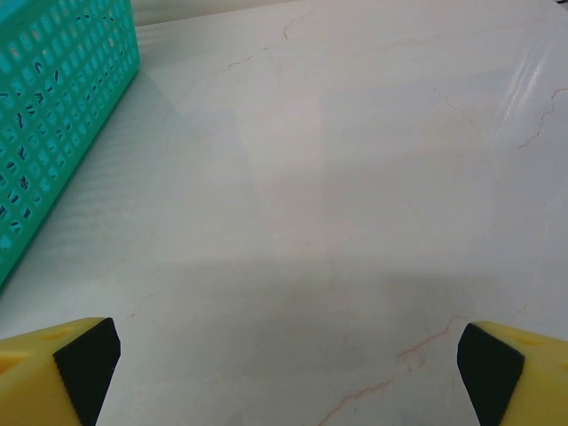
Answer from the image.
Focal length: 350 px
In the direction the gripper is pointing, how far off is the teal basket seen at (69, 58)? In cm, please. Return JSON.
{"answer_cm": 16.6}
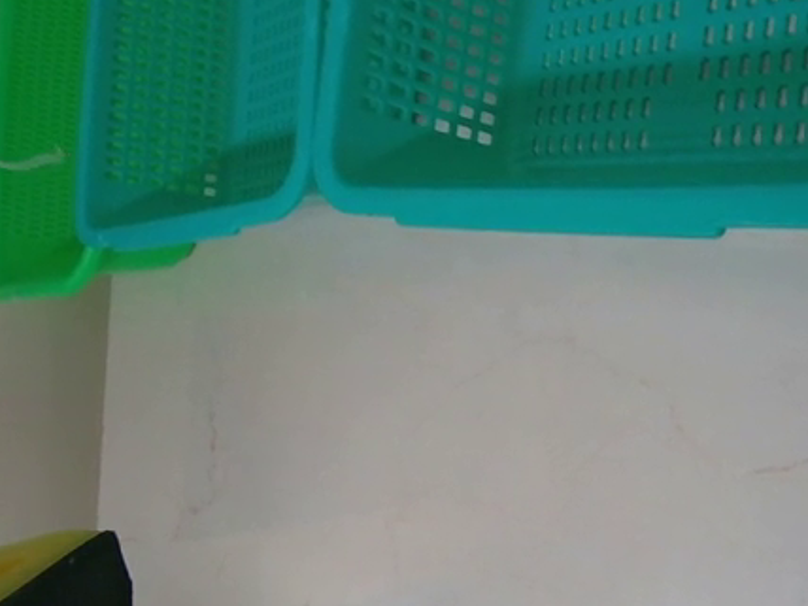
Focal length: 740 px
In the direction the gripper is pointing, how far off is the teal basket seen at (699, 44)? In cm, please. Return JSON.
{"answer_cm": 27.9}
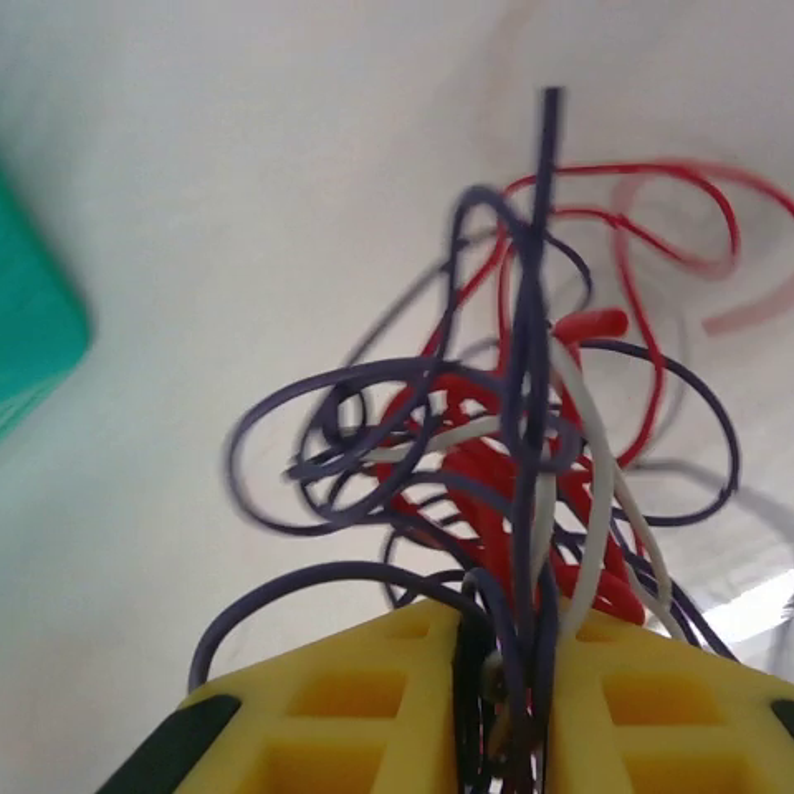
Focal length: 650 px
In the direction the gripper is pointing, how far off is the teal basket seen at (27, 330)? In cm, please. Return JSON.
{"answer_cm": 11.4}
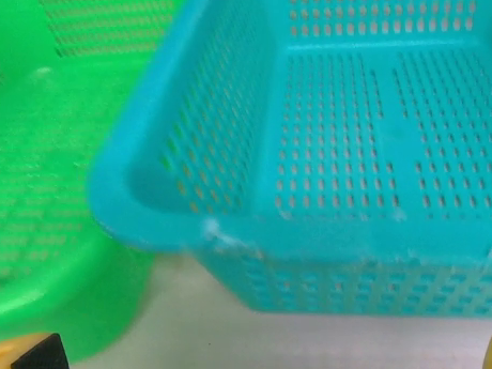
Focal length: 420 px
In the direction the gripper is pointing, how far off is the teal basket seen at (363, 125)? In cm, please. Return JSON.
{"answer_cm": 23.1}
